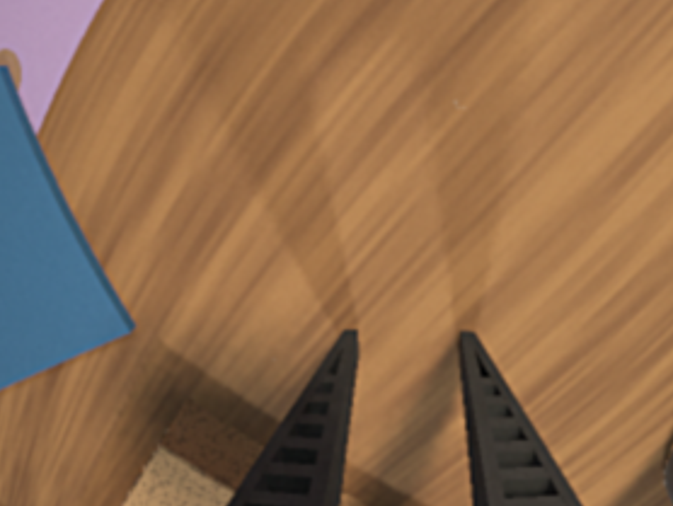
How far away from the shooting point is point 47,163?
13.0 centimetres

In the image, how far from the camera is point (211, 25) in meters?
0.110

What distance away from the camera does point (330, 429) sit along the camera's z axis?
9.3cm

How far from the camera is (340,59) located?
4.29 inches

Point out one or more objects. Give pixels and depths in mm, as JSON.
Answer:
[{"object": "tile", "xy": [3, 243], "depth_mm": 139}]

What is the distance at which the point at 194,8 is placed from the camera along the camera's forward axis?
0.359 ft

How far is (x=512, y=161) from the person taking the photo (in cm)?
11.1
